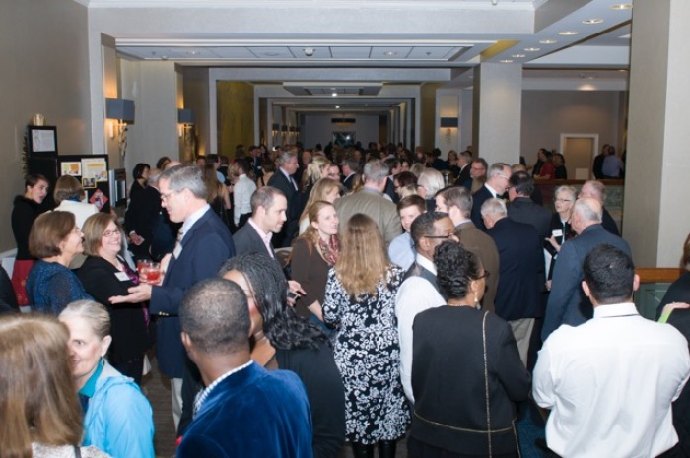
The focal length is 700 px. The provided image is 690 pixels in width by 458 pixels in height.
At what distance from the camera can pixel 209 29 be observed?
8.72 meters

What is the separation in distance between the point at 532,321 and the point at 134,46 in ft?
25.6

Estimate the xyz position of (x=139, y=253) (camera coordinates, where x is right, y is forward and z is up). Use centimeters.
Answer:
(-221, 752, -27)

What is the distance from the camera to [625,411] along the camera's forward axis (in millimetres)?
2486

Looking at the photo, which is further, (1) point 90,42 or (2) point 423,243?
(1) point 90,42

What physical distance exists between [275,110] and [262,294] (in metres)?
27.2

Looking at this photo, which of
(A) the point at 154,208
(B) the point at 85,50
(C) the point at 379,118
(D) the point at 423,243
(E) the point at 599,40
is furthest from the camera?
(C) the point at 379,118

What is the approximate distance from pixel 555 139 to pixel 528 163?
1.09 meters

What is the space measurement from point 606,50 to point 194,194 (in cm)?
1096

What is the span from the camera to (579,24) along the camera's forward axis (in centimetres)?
795

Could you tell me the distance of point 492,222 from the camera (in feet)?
16.2

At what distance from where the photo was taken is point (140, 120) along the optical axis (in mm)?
13156

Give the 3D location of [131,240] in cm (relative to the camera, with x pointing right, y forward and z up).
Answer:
(-227, 743, -13)

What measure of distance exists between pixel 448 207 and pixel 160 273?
6.37 feet

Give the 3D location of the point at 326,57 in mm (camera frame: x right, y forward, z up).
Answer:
(-314, 12039, 2952)

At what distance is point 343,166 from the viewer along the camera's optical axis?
9.21m

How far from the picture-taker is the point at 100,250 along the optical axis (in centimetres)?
384

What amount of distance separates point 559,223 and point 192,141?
10.3 m

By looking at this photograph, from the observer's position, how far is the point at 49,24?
7.87m

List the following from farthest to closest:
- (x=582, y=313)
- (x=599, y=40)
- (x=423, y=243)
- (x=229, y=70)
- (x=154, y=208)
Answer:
(x=229, y=70)
(x=599, y=40)
(x=154, y=208)
(x=582, y=313)
(x=423, y=243)

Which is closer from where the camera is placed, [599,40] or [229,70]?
[599,40]

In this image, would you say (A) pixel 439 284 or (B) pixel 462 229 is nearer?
(A) pixel 439 284

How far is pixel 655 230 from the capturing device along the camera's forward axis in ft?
17.5
